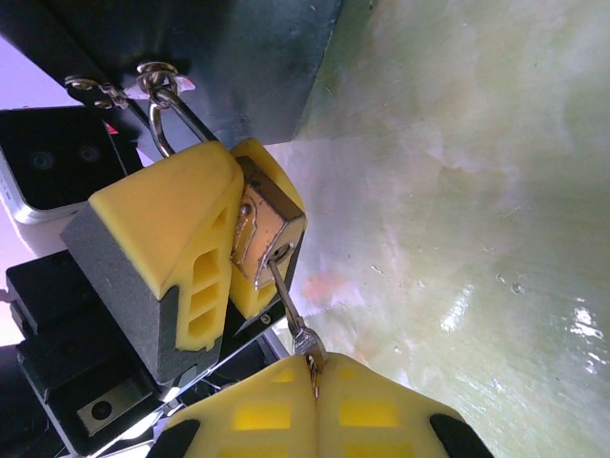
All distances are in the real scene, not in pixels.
The distance of pixel 399,381 from pixel 150,138 is about 159 mm.
Going straight from pixel 468,150 to pixel 491,171 covers 10 mm.
In this image, the depth of pixel 150,138 is roughly 176 mm.
Behind pixel 491,171, at a greater camera distance, sits pixel 399,381, by 65 mm.
